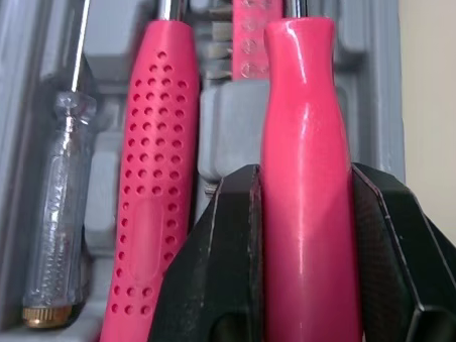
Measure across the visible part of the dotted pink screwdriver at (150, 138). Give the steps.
Real size ≈ 2.0 cm
Edges: (125, 135), (195, 144)
Apparent size = √((195 - 125)² + (144 - 135)²) = 71 px
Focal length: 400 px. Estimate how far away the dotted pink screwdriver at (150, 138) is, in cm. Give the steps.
Distance = focal length · real size / apparent size = 400 · 2.0 / 71 = 11.3 cm
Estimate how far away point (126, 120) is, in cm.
11.2
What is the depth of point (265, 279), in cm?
7.8
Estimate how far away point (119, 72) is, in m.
0.126
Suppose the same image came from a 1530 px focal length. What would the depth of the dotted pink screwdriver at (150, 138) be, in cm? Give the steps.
Distance = focal length · real size / apparent size = 1530 · 2.0 / 71 = 43.1 cm
